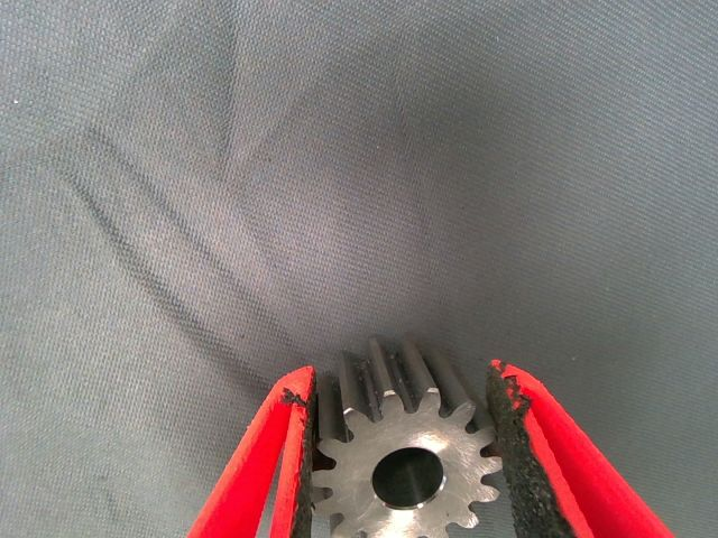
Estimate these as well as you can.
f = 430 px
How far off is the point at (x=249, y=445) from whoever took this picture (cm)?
6.7 centimeters

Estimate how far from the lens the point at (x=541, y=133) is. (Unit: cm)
10.2 centimeters

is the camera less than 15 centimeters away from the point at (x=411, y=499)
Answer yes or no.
yes

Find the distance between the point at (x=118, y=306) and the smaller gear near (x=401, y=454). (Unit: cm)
7.1 centimeters

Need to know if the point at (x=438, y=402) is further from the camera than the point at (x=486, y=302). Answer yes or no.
no

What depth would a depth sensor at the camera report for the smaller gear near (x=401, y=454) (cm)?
8.8 centimeters

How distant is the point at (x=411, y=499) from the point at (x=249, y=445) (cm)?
3.9 centimeters

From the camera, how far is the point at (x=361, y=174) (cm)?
9.8 centimeters

